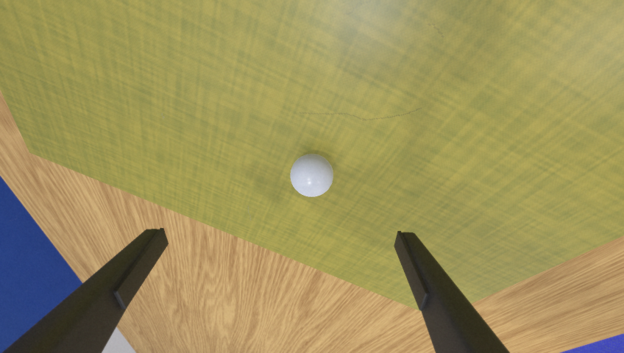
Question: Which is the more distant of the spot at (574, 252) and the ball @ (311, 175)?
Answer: spot at (574, 252)

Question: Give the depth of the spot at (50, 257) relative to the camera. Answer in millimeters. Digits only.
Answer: 605

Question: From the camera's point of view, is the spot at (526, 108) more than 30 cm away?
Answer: nope

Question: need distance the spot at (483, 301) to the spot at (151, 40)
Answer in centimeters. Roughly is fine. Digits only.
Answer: 34

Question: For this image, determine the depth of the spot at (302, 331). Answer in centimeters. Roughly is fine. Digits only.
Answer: 40

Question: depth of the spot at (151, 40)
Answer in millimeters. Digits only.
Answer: 151

